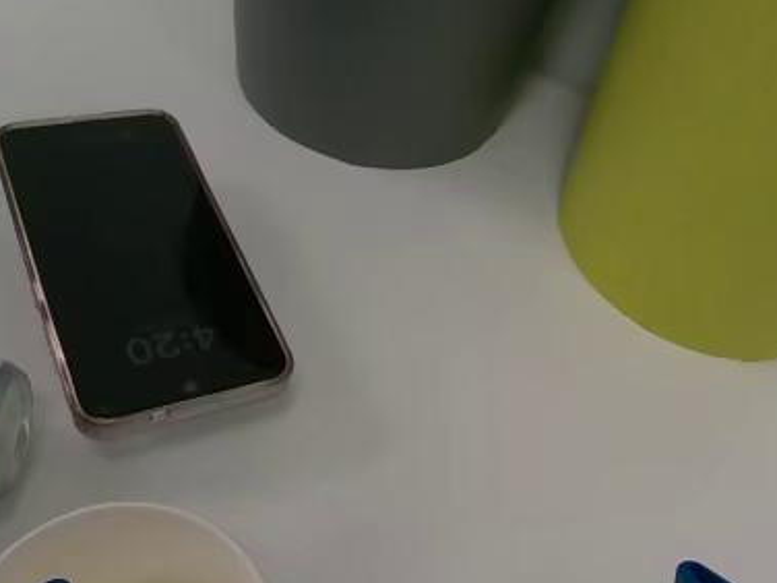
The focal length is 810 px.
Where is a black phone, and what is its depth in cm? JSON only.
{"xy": [135, 282], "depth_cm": 30.5}
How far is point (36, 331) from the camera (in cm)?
33.0
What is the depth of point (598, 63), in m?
0.492
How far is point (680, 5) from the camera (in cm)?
30.4
